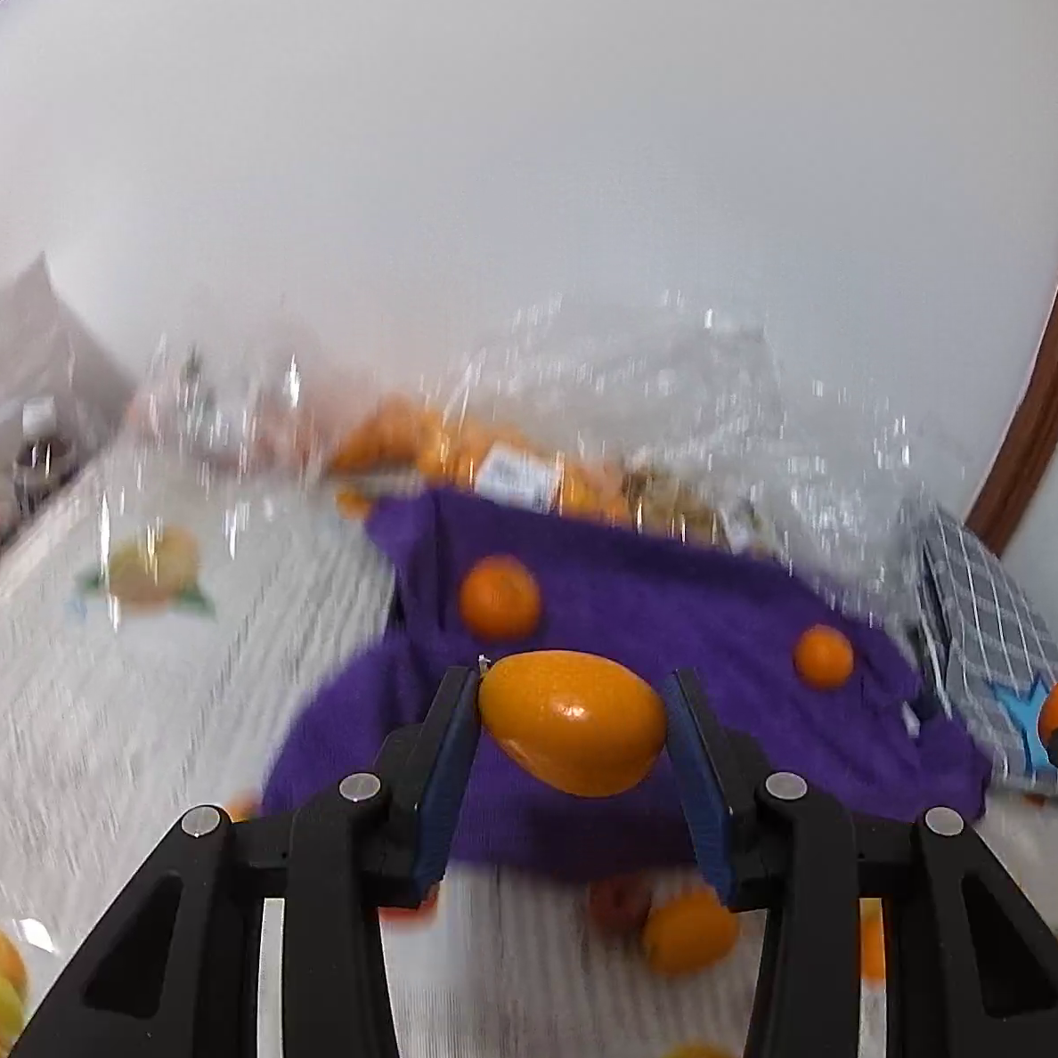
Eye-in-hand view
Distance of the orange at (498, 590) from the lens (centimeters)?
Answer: Around 27.0 cm.
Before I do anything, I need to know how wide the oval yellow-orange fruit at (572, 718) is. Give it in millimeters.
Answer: Around 41 mm.
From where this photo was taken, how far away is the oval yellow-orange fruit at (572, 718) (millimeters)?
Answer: Around 107 mm.
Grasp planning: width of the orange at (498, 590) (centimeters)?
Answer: Around 4.1 cm.
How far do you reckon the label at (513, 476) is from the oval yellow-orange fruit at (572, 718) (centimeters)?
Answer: Around 30.7 cm.
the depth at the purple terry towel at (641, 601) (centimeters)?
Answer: Around 35.2 cm.
